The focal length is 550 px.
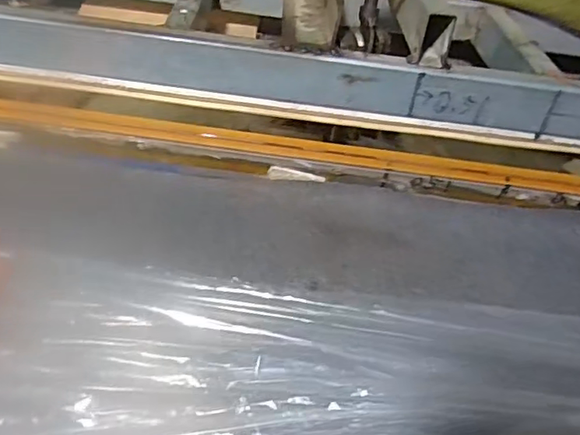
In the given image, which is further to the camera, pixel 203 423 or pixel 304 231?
pixel 304 231

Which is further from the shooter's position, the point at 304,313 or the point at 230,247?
the point at 230,247

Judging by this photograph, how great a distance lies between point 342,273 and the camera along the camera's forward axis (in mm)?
445

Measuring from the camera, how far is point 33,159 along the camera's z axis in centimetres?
44.3

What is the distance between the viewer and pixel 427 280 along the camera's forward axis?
1.468 ft

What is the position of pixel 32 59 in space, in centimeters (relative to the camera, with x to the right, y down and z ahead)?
(-19.0, -11.6, 38.3)

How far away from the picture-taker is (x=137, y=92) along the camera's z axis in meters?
0.409

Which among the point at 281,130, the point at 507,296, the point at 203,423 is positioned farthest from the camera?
the point at 281,130

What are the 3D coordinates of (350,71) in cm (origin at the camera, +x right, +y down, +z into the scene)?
(4.4, -10.6, 39.4)

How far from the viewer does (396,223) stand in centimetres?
49.0

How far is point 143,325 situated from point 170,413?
0.224ft

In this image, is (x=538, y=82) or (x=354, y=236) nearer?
(x=538, y=82)

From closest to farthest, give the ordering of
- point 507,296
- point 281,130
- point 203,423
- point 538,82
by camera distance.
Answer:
point 203,423, point 538,82, point 507,296, point 281,130

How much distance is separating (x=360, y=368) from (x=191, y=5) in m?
0.308

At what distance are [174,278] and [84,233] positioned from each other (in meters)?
0.082

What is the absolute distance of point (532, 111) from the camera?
16.35 inches

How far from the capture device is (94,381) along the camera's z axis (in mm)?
358

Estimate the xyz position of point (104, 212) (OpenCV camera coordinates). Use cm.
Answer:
(-15.0, -0.4, 43.3)

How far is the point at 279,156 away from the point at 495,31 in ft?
0.780

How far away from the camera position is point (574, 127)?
1.387ft

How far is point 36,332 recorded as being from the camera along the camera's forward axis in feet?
1.222

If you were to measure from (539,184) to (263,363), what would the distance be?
0.279 m

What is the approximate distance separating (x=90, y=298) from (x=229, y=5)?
325 millimetres
